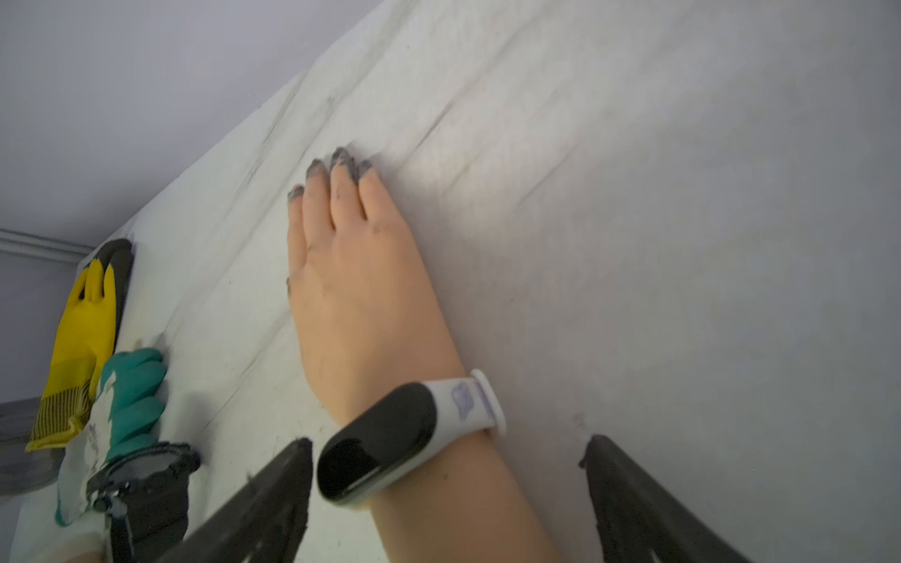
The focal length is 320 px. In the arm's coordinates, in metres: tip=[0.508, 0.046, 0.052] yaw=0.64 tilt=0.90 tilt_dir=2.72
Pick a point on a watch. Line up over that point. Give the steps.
Watch: pixel (386, 438)
Where the gripper would land: (446, 454)
Error right in the picture ~ -0.013 m
Error up in the picture ~ 0.005 m
Picture right, in the arm's axes = (cos(yaw), sin(yaw)) = (cos(0.64), sin(0.64)) = (0.802, 0.597)
Picture up, in the arm's axes = (-sin(yaw), cos(yaw)) = (-0.597, 0.802)
Move = error right * picture right + error up * picture up = -0.013 * (0.802, 0.597) + 0.005 * (-0.597, 0.802) = (-0.013, -0.004) m
New position = tip + move = (0.508, 0.046) + (-0.013, -0.004) = (0.495, 0.042) m
Distance to move = sqrt((-0.013)**2 + (-0.004)**2) = 0.014 m
Lined up already (within 0.02 m)? 0.014 < 0.02, so yes
